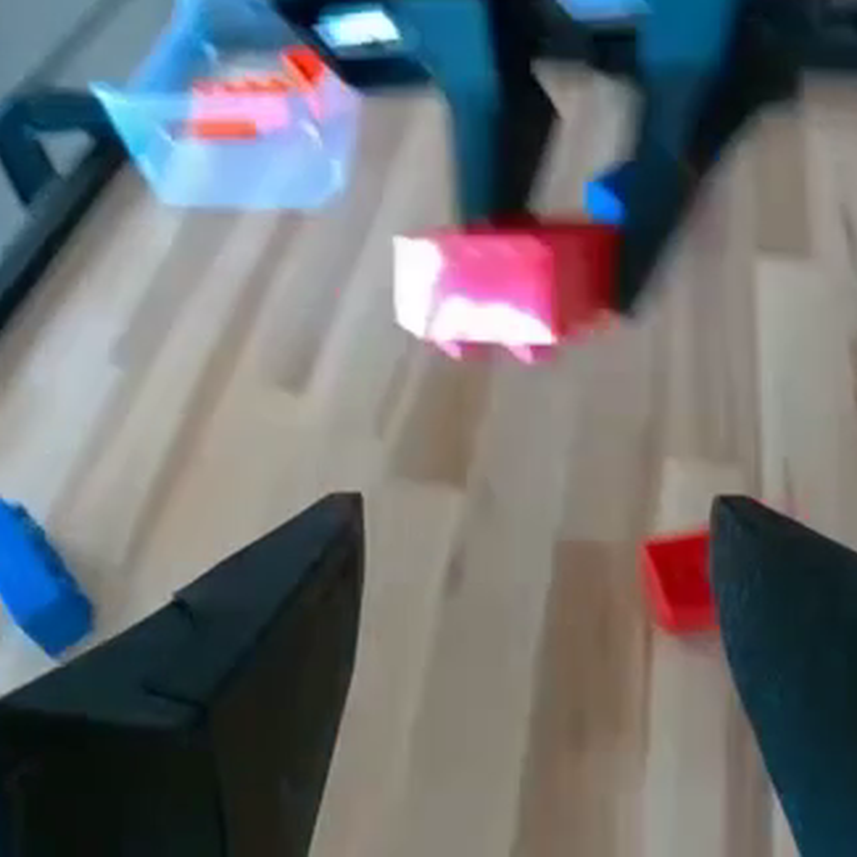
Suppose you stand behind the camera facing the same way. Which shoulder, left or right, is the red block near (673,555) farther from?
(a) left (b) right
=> a
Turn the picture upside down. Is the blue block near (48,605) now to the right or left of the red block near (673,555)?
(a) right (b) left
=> a
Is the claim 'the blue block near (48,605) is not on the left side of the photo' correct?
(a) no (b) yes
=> a
